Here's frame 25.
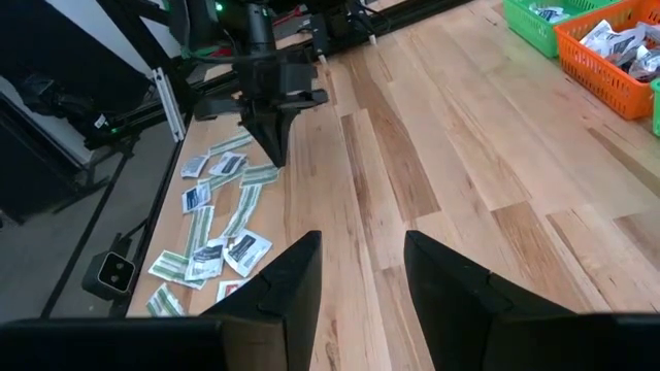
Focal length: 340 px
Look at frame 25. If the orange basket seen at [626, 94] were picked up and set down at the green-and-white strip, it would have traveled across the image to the left.
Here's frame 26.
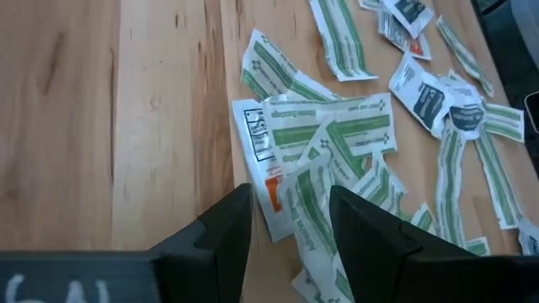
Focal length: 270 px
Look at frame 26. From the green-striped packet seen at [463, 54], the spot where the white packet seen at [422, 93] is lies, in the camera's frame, 0.074 m to the left, 0.051 m down and 0.060 m back.
